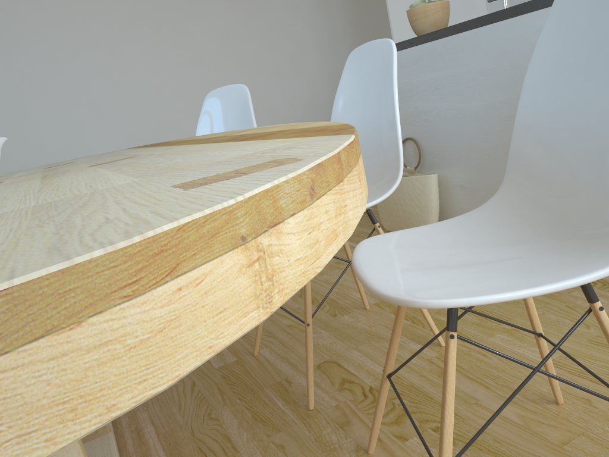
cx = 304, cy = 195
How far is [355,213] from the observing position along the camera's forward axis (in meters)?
0.43

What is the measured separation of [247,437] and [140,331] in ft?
3.94

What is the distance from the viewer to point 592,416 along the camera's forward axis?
112cm

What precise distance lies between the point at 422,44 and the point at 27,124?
3179mm

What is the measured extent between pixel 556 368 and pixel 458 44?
138cm

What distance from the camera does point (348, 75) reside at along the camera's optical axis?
5.54ft

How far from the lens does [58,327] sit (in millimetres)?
195

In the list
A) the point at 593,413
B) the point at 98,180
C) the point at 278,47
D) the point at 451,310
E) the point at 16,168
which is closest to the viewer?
the point at 98,180

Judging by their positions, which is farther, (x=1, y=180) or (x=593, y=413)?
(x=1, y=180)

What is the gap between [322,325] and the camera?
1839 millimetres

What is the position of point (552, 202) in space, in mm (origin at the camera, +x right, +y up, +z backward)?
(451, -12, -956)

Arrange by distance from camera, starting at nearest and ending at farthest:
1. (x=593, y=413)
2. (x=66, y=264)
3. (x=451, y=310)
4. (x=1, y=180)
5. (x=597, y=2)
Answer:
(x=66, y=264)
(x=451, y=310)
(x=597, y=2)
(x=593, y=413)
(x=1, y=180)

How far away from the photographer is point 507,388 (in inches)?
50.1

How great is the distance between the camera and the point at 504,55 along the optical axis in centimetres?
201

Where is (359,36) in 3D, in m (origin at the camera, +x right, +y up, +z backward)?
(0.56, 1.60, -5.32)

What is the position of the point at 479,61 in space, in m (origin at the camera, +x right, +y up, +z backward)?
(0.71, 0.54, -2.12)

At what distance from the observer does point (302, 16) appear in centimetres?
503

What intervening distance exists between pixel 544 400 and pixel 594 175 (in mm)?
611

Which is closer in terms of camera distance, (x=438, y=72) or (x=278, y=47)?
(x=438, y=72)

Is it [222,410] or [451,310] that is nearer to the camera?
[451,310]

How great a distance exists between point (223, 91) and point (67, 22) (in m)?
2.54

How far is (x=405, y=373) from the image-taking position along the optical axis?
56.1 inches

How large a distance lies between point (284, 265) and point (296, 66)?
491 cm
